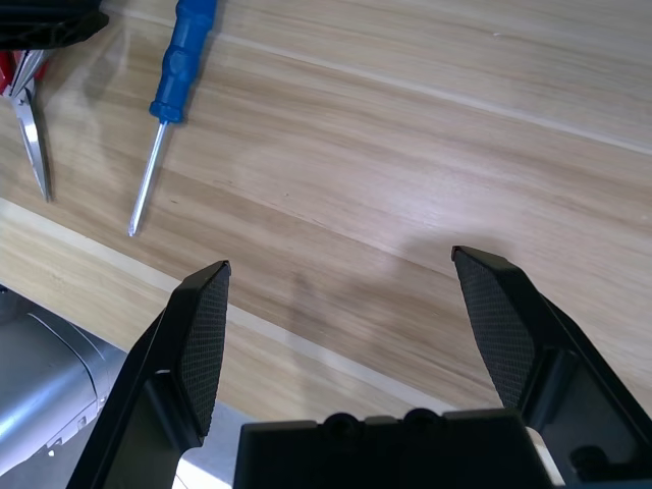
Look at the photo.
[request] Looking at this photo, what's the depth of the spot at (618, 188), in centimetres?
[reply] 17.6 cm
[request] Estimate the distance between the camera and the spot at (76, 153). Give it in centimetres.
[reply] 25.3 cm
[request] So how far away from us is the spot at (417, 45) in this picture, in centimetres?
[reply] 20.2 cm
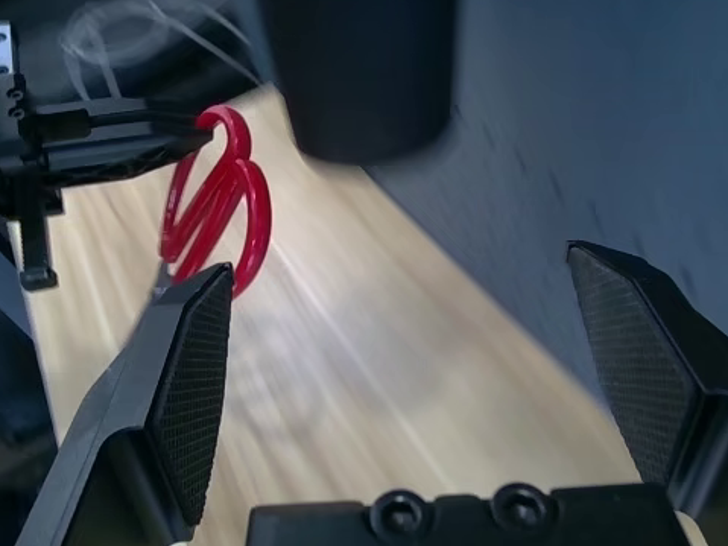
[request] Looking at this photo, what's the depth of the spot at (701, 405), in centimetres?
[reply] 8.1 cm
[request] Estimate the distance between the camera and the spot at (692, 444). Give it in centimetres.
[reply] 8.5 cm
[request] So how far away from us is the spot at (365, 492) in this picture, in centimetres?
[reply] 33.8 cm
